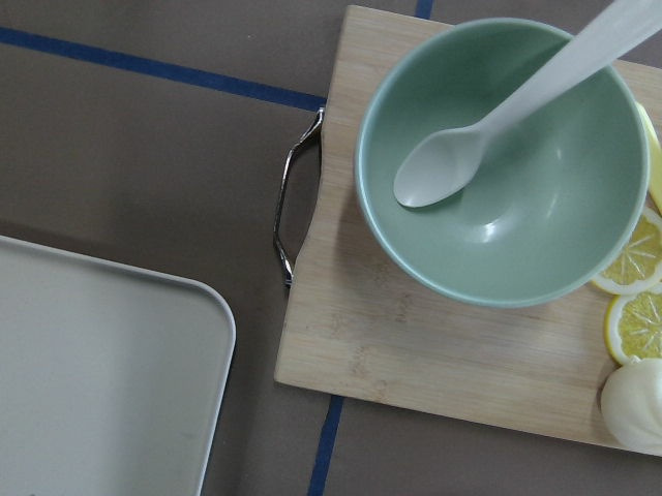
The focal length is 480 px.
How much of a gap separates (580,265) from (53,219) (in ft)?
1.028

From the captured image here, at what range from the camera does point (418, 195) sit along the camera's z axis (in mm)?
267

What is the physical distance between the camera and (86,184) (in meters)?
0.310

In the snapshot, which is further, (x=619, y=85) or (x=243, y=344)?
(x=243, y=344)

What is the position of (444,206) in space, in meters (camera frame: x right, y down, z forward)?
(0.065, -0.023, 0.276)

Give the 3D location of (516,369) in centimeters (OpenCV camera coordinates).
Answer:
(11.6, 7.8, 30.1)

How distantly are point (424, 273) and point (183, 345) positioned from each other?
0.564 ft

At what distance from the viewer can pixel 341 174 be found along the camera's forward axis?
29.5 cm

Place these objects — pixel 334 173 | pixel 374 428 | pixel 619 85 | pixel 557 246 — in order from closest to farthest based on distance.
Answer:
1. pixel 619 85
2. pixel 557 246
3. pixel 334 173
4. pixel 374 428

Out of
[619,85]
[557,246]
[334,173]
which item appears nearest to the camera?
[619,85]

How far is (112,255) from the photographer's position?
313 mm

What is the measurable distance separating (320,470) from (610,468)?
193 millimetres

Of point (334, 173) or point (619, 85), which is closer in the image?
point (619, 85)

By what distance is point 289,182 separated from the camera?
0.310 m

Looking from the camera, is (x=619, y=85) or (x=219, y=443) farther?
(x=219, y=443)

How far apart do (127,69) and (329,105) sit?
0.133m

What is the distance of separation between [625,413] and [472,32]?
23.4 cm

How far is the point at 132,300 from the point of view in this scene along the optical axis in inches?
12.30

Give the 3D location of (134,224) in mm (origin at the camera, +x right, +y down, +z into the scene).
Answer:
(-129, -14, 312)

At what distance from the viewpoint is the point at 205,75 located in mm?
307

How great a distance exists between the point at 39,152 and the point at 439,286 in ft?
0.874

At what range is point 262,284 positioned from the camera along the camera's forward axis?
1.030 feet

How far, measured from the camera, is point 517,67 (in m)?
0.244
